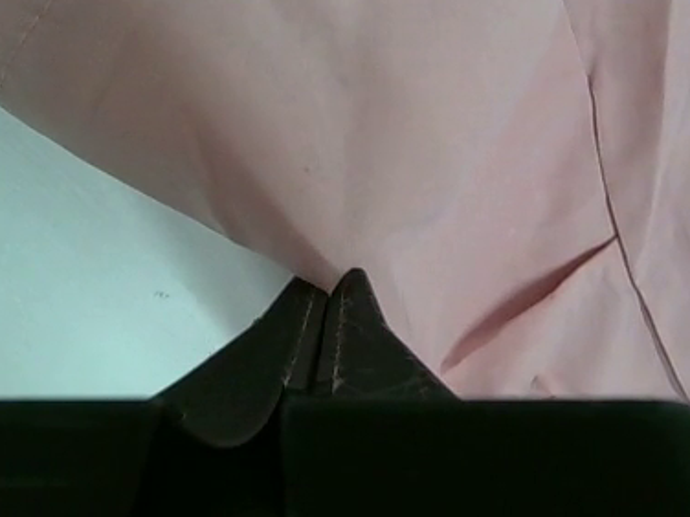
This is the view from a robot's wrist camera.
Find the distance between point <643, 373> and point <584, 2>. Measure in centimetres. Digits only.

18.0

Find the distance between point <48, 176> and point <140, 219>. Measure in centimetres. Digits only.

3.7

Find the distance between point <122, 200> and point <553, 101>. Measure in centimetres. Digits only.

17.1

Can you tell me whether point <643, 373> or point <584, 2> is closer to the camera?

point <584, 2>

